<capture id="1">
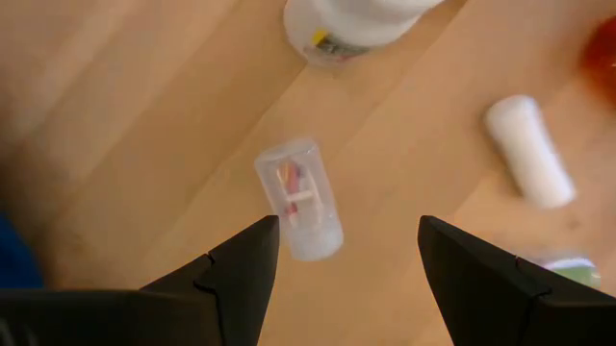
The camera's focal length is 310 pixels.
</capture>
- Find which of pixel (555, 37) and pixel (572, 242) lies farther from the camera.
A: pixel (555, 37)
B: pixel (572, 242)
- B: pixel (572, 242)
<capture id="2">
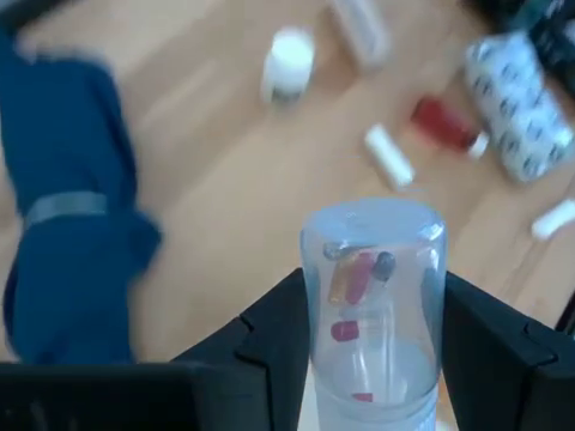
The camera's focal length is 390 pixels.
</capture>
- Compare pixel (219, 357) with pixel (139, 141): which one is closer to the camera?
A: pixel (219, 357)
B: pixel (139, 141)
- A: pixel (219, 357)
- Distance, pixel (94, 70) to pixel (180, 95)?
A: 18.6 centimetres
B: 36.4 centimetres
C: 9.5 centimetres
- C: 9.5 centimetres
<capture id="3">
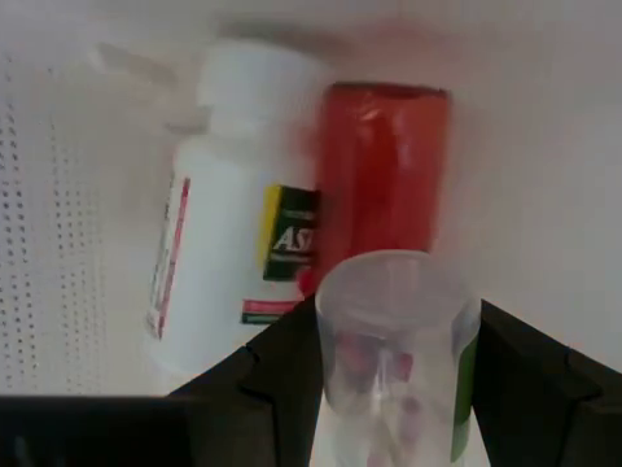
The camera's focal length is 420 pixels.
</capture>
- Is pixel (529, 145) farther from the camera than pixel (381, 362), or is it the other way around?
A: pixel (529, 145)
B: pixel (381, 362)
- A: pixel (529, 145)
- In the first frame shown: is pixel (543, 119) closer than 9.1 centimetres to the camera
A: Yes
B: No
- B: No
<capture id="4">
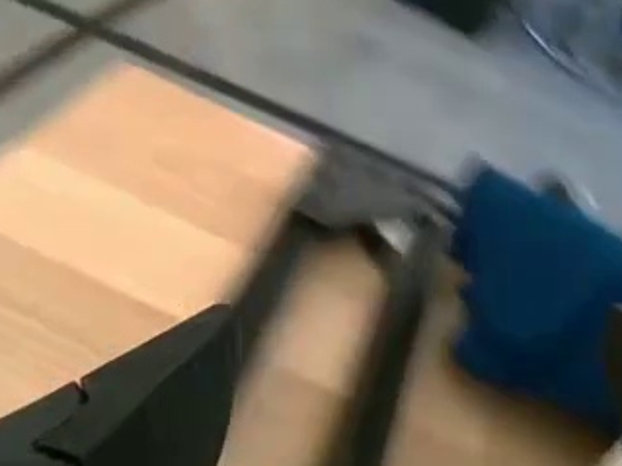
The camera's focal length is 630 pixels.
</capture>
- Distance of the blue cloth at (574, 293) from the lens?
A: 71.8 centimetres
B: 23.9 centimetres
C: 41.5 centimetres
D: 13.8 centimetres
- B: 23.9 centimetres
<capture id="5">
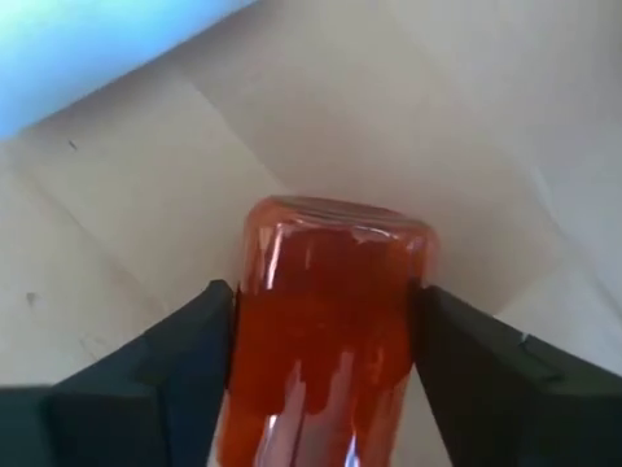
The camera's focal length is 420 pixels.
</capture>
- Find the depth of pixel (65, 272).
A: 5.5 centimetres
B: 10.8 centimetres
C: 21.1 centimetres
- B: 10.8 centimetres
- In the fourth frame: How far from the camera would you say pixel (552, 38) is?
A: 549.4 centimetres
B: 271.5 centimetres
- B: 271.5 centimetres
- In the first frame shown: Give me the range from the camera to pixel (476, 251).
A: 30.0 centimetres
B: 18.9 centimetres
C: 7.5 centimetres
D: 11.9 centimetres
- C: 7.5 centimetres
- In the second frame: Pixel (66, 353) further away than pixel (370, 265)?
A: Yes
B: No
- A: Yes
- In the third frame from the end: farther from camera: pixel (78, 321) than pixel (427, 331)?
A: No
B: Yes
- B: Yes
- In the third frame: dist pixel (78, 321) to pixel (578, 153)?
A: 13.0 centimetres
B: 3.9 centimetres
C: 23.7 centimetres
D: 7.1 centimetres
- C: 23.7 centimetres
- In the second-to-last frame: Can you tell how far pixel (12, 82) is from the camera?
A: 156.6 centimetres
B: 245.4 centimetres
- A: 156.6 centimetres
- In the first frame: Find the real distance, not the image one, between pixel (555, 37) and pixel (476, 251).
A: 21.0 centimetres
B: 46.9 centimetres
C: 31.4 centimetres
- A: 21.0 centimetres
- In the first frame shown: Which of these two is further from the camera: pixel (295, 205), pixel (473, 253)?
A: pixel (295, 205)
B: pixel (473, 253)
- A: pixel (295, 205)
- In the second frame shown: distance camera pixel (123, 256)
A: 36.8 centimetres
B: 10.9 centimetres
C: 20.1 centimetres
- A: 36.8 centimetres
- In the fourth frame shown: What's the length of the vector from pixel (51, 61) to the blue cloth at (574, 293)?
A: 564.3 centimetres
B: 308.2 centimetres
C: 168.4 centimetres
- C: 168.4 centimetres
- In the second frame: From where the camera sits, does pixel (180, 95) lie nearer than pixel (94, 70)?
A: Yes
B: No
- B: No
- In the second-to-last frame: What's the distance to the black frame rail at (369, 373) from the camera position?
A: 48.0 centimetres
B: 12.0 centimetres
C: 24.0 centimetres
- C: 24.0 centimetres
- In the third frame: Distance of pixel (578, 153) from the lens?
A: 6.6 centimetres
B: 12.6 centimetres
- B: 12.6 centimetres
